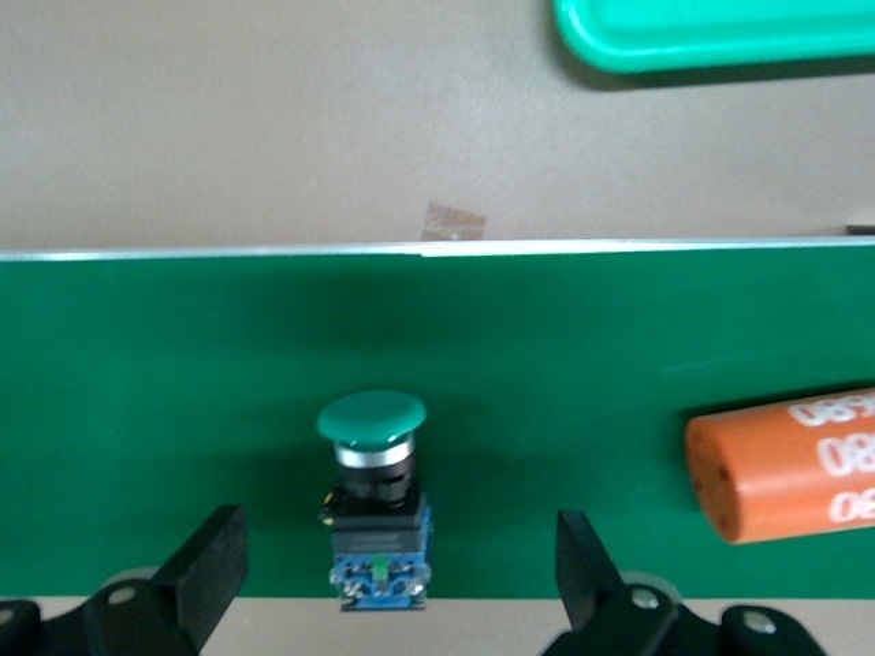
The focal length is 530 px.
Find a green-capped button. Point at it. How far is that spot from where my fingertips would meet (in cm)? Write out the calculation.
Where the fingertips would meet: at (406, 522), depth ≈ 16.4 cm
Green-capped button: at (365, 420), depth ≈ 19.1 cm
Ahead = object depth − fingertip depth = 19.1 − 16.4 = 2.7 cm
Right of the fingertips ≈ -1.6 cm
Down from the fingertips ≈ -2.7 cm
Distance = √(ahead² + right² + down²) = √(2.7² + (-1.6)² + (-2.7)²) = 4.1 cm
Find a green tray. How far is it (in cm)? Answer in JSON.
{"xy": [168, 383], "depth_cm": 20.8}
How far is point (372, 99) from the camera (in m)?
0.247
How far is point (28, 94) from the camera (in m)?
0.252
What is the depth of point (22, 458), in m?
0.218
